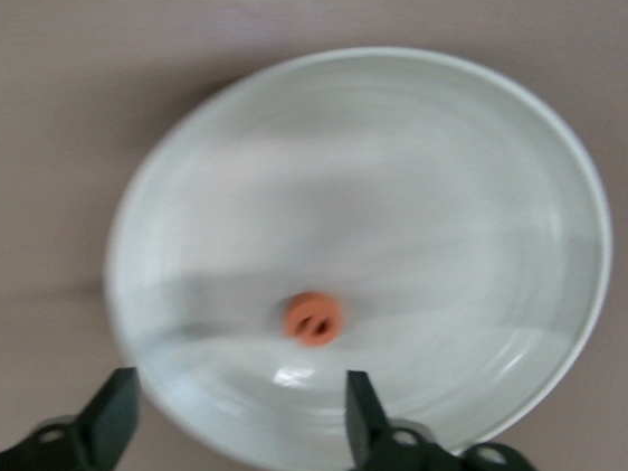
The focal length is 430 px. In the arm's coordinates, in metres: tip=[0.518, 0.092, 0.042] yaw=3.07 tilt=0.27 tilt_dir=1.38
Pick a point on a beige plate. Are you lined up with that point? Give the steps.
Beige plate: pixel (360, 160)
Spot straight below the gripper: (252, 321)
Error right in the image ≈ 0.047 m
Error up in the image ≈ 0.077 m
Image right, in the arm's axes = (cos(yaw), sin(yaw)) = (cos(3.07), sin(3.07)) = (-0.997, 0.072)
Image up, in the arm's axes = (-sin(yaw), cos(yaw)) = (-0.072, -0.997)
Move = error right * image right + error up * image up = 0.047 * (-0.997, 0.072) + 0.077 * (-0.072, -0.997) = (-0.052, -0.073) m
New position = tip + move = (0.518, 0.092) + (-0.052, -0.073) = (0.466, 0.019) m
Distance to move = sqrt((-0.052)^2 + (-0.073)^2) = 0.090 m
Lined up (within 0.02 m)? 0.090 >= 0.02, so no
